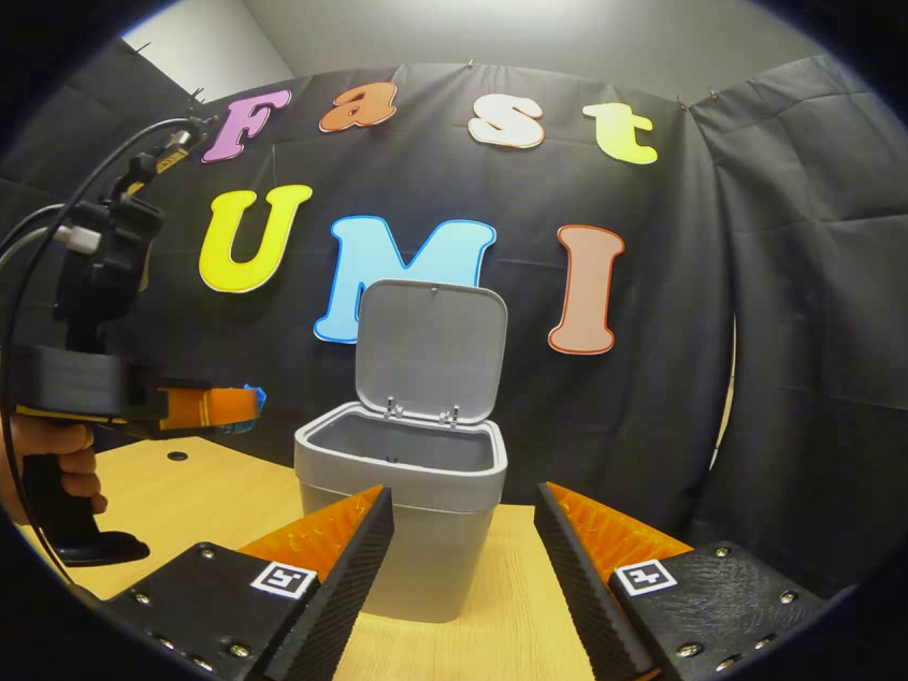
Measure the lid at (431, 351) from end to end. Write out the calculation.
Actual size ≈ 19.0 cm
Edges: (357, 343), (502, 359)
Size in the image = √((502 - 357)² + (359 - 343)²) = 146 px
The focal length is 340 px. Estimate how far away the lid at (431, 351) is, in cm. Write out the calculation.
Distance = focal length × actual size / size in the image = 340 × 19.0 / 146 = 44.2 cm
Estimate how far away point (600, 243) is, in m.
0.638
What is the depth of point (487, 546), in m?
0.483
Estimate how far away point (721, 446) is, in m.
0.565
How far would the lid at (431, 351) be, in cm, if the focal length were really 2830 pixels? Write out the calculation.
Distance = focal length × actual size / size in the image = 2830 × 19.0 / 146 = 368.3 cm
